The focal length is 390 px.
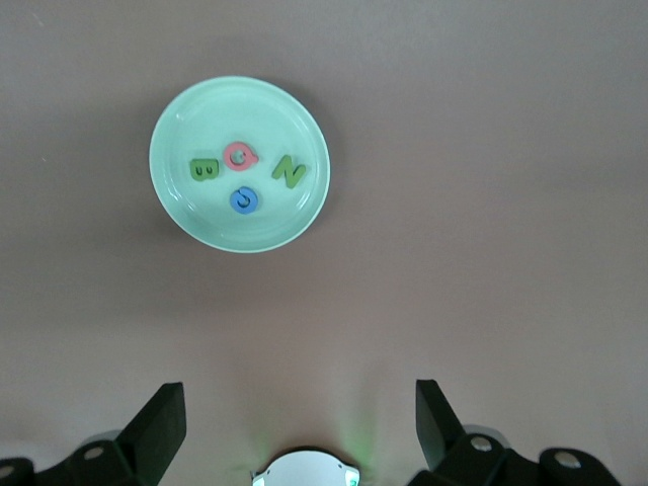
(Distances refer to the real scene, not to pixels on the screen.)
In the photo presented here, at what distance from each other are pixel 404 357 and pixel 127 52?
20.84 inches

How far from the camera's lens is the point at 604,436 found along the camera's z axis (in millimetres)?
697

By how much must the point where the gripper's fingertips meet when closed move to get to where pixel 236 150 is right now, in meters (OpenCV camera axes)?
(-0.091, -0.167, 0.282)

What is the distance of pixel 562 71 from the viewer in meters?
0.431

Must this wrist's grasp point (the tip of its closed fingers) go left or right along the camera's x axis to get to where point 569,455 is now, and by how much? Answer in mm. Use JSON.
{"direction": "right", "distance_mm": 70}

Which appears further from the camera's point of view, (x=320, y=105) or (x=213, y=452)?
(x=213, y=452)

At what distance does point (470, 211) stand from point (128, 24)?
0.436m

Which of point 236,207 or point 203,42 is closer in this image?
point 203,42

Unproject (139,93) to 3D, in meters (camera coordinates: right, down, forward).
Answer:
(-0.201, -0.163, 0.418)

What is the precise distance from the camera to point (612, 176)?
487 mm

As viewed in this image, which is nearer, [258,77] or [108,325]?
[258,77]

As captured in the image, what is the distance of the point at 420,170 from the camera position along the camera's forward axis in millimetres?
471

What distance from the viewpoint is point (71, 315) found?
0.531 m

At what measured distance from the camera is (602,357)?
616 mm

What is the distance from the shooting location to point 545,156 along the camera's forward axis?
0.471 metres

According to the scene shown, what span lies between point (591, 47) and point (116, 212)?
1.879 ft

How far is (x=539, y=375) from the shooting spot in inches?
24.61

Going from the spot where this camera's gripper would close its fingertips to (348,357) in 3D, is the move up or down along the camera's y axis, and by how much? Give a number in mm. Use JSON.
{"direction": "down", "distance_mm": 110}

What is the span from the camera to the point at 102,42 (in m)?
0.396

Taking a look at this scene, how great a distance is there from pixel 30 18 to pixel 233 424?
1.940ft

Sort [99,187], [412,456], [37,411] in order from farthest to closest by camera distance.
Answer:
[412,456] → [37,411] → [99,187]

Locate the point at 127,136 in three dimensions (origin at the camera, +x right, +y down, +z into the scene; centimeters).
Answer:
(-22.3, -12.2, 43.7)

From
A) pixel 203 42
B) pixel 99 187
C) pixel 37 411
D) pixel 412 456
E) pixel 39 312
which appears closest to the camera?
pixel 203 42

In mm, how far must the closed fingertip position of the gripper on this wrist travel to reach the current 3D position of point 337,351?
431

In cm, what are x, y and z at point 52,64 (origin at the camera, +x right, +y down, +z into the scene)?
(-28.4, -18.7, 40.2)

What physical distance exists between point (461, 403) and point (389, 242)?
0.328m

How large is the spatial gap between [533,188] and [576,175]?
0.180 ft
